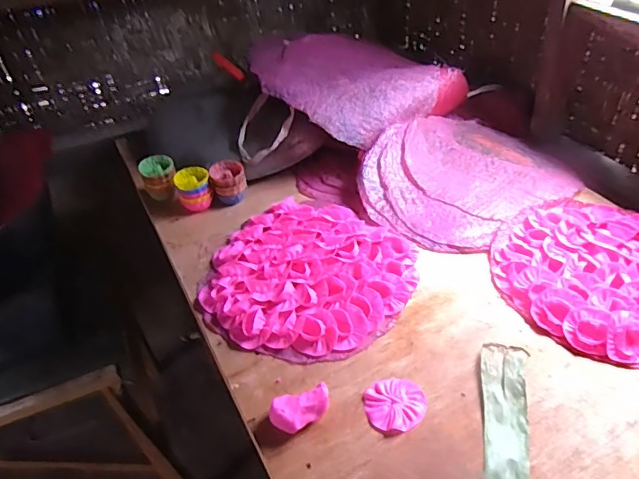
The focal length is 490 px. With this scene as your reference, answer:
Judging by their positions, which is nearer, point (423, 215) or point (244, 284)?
point (244, 284)

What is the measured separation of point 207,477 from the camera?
1.49m

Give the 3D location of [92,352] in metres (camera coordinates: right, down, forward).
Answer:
(-0.510, 0.260, 1.102)

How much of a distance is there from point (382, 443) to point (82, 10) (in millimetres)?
1328

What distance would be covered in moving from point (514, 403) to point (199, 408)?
4.233 ft

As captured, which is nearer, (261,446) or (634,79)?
(261,446)

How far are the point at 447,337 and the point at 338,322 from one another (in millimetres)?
155

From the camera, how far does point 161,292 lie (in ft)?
6.98

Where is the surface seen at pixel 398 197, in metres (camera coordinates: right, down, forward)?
(0.147, -0.072, 0.907)

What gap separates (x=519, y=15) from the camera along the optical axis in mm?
1159

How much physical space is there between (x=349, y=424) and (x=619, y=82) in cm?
87.4

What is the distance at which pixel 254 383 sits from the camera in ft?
2.10

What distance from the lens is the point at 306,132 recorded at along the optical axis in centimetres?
103.6

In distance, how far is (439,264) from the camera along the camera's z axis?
0.78 m

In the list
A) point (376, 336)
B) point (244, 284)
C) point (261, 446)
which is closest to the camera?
point (261, 446)

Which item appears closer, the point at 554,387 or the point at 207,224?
the point at 554,387

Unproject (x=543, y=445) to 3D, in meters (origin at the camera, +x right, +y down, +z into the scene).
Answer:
(0.265, 0.244, 0.549)

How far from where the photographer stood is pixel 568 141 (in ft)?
3.69

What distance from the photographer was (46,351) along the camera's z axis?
1.06 meters

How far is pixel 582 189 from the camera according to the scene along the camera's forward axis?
2.920 ft

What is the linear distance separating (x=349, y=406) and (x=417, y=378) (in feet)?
0.33

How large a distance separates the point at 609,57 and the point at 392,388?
32.59 inches

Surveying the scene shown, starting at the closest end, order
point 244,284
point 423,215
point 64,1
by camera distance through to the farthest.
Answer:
point 244,284, point 423,215, point 64,1
